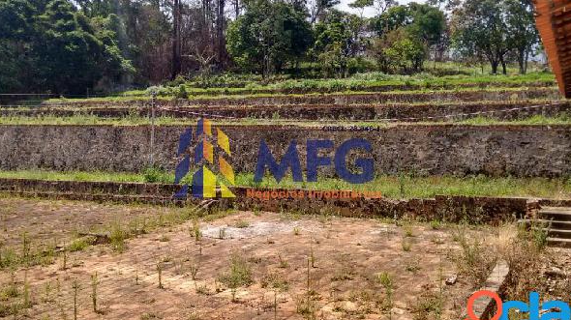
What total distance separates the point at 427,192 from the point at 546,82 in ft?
36.5

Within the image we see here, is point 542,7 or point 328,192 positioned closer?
point 542,7

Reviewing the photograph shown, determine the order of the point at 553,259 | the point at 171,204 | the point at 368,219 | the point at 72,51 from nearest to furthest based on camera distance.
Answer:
the point at 553,259
the point at 368,219
the point at 171,204
the point at 72,51

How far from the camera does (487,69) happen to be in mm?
33894

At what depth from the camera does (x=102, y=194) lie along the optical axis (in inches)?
530

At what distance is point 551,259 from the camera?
23.1 feet

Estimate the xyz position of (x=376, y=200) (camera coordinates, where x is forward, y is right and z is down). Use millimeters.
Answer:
(10647, 1924, 855)

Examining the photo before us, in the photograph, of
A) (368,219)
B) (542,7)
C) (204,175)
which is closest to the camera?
(542,7)

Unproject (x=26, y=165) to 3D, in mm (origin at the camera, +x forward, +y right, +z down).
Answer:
(18642, -9626, 216)

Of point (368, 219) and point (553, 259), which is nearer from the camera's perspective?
point (553, 259)

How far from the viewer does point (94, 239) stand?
8.86 m

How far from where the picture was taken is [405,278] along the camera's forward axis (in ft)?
20.9

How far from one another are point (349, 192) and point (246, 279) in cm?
522

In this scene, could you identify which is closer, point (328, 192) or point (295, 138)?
point (328, 192)

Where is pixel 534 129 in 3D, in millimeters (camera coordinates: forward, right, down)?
(11994, 5893, -733)

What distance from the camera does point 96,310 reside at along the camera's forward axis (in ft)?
17.8

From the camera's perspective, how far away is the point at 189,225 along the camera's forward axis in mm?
10168

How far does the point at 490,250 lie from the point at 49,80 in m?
31.6

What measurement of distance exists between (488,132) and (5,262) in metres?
10.7

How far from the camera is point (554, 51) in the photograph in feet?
17.3

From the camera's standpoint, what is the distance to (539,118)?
13.5m

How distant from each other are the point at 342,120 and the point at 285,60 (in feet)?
54.4

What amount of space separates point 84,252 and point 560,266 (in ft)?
23.1
